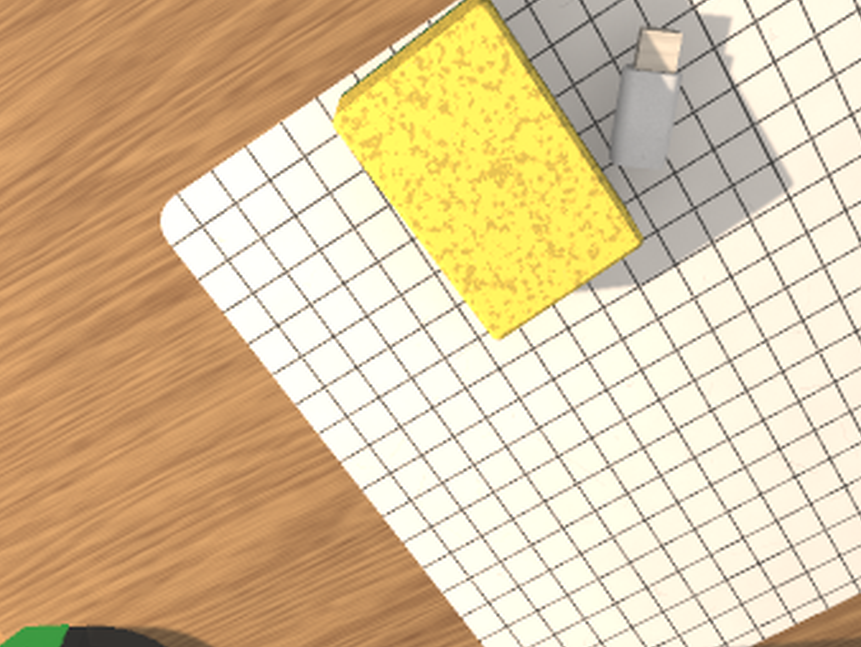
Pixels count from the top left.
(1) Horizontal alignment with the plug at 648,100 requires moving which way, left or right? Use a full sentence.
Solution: From the hand's current position, the plug at 648,100 is to the right.
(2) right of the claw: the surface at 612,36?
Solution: Yep
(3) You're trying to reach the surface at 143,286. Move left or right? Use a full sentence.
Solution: To bring the tool in line with the surface at 143,286, nudge it left.
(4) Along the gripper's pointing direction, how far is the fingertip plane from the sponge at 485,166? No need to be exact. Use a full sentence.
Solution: The forward distance from the fingertips along the gripper's pointing direction to the sponge at 485,166 is 28 centimetres.
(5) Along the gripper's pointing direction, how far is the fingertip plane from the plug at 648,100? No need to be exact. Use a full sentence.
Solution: Only counting the approach direction, the plug at 648,100 is forward of the fingertip plane by 31 centimetres.
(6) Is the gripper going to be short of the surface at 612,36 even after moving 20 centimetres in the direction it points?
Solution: Yep
